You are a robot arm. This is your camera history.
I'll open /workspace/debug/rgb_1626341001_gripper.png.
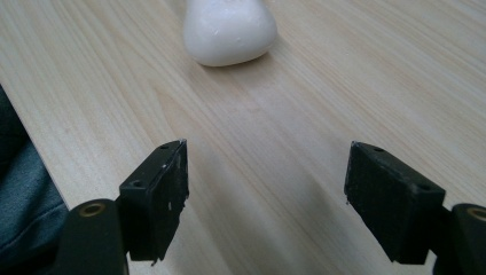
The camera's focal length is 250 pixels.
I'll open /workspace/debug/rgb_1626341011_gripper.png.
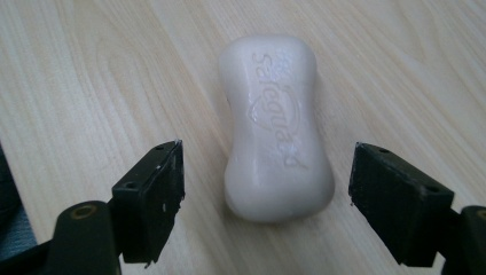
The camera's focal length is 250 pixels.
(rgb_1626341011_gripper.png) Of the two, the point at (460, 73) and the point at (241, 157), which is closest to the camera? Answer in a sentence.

It's the point at (241, 157).

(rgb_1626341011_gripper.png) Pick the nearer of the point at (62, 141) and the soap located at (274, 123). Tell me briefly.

The soap located at (274, 123), it seems.

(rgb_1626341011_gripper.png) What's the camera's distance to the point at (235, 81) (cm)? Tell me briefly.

11.8 cm, roughly.

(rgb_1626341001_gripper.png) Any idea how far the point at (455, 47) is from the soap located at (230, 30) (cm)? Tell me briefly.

Estimated: 14.7 cm.

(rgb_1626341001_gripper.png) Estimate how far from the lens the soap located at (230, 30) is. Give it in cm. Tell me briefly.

Somewhere near 12.6 cm.

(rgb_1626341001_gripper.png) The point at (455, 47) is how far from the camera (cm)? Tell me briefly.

Maybe 15.9 cm.

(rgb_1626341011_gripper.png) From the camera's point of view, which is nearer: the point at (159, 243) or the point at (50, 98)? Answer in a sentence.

The point at (159, 243) is nearer the lens.

